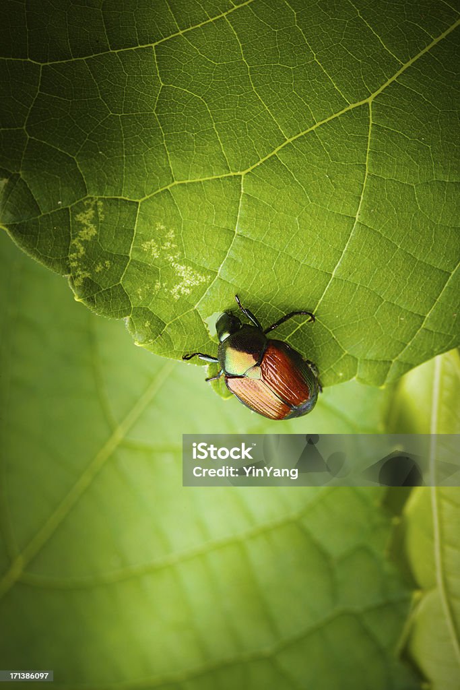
the beetle at (x=263, y=366) depth from viewpoint (centimeters) = 6.0
